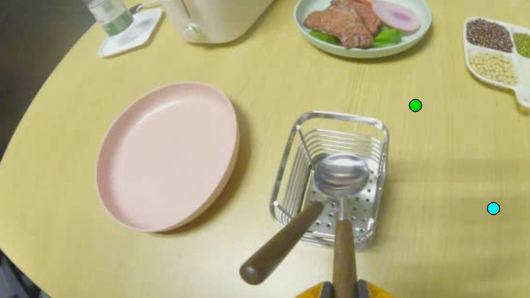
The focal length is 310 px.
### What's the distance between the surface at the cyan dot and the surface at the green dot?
169 mm

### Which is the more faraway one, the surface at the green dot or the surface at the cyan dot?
the surface at the green dot

